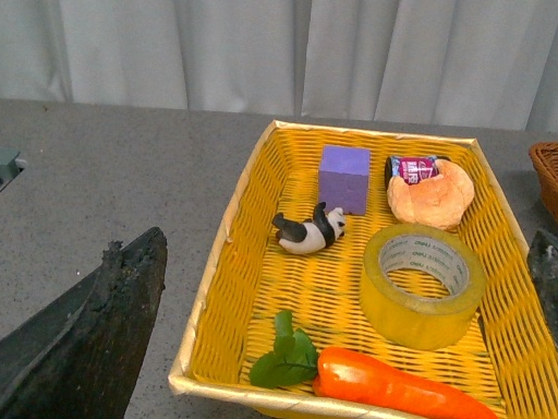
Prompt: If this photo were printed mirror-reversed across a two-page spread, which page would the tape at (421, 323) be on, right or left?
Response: Left

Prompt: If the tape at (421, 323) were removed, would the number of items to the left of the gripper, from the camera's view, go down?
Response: No

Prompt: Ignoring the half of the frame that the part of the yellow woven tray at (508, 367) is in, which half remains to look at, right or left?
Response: Left

